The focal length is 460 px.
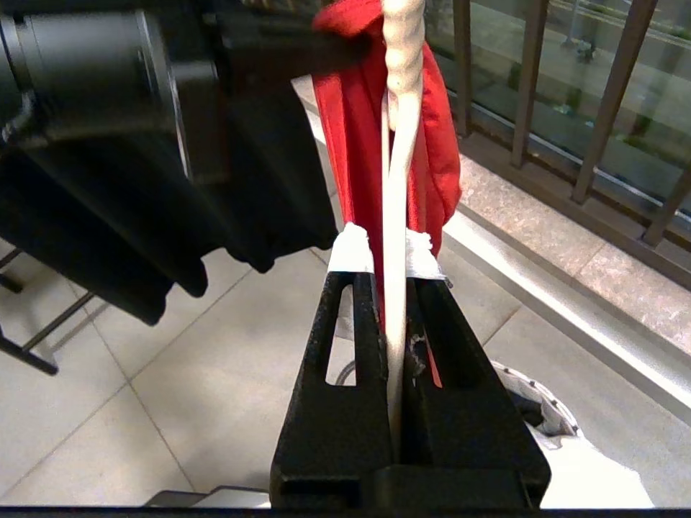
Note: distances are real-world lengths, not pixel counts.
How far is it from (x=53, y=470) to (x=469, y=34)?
4.708 ft

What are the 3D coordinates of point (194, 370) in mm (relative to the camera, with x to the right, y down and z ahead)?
(-409, 302, 1248)

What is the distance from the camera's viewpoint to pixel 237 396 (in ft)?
3.86

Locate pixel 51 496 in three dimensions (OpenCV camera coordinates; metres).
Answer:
(-0.766, 0.618, 1.183)

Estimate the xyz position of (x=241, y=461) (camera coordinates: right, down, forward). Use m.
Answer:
(-0.249, 0.483, 1.096)

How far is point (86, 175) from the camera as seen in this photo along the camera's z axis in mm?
440

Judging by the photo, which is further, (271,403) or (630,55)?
(271,403)

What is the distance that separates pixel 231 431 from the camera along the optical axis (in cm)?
113.7

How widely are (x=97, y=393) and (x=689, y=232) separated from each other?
4.713ft

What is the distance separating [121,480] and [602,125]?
1.30m

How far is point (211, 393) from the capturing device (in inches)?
47.25

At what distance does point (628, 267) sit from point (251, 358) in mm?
881

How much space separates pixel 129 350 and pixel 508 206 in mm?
1102

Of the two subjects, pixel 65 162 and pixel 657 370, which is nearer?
pixel 65 162

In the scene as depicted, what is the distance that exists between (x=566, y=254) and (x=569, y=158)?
0.577 feet

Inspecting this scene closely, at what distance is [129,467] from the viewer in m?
1.17

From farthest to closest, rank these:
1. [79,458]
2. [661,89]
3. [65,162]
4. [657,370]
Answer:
[79,458]
[657,370]
[661,89]
[65,162]

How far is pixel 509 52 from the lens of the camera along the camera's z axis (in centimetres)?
75.1

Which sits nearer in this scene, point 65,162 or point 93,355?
point 65,162

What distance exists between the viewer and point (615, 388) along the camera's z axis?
0.96 meters

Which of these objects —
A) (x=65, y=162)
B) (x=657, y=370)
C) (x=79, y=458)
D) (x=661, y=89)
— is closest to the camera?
(x=65, y=162)

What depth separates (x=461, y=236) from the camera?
1111 mm

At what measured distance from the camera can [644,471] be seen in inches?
34.82
